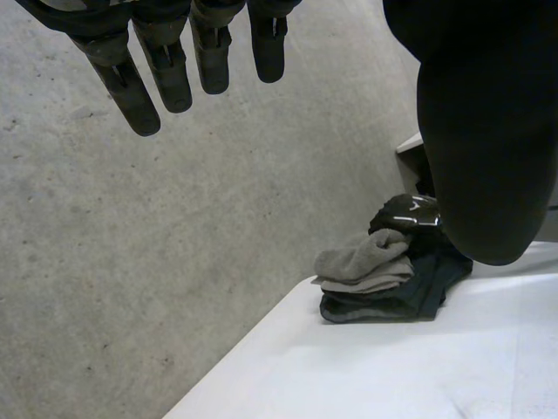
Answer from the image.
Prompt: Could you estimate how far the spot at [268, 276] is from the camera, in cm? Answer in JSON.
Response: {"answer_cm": 88.9}

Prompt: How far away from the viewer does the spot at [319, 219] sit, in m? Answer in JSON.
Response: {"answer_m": 1.104}

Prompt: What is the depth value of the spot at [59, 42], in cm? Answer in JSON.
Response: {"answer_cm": 65.8}

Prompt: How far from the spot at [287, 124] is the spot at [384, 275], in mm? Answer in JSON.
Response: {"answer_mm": 704}

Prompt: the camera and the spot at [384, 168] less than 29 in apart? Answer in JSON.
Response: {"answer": false}

